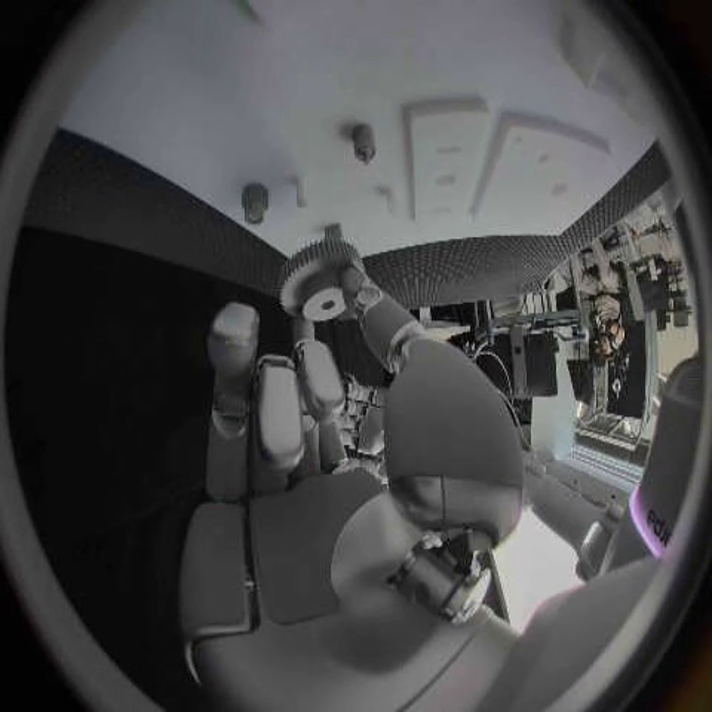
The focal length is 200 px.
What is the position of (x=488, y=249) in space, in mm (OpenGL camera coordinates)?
(211, 128, -244)

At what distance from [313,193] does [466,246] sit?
225 mm

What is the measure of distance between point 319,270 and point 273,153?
0.076 metres

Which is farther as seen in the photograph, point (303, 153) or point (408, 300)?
point (408, 300)

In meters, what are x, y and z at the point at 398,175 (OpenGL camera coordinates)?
(0.038, 0.114, -0.131)

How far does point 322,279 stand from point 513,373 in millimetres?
1262

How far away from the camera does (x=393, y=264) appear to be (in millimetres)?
308

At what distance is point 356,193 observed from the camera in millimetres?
150

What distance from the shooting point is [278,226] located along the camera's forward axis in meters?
0.179

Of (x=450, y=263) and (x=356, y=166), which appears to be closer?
(x=356, y=166)

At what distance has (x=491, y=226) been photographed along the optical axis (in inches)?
7.28

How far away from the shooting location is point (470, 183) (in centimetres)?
12.5

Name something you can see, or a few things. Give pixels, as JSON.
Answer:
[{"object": "task board", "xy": [223, 91]}]

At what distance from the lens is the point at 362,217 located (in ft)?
0.600

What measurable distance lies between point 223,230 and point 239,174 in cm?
7.6

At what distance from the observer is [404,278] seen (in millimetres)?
370

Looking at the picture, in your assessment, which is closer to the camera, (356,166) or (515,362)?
(356,166)

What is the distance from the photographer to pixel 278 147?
98 mm
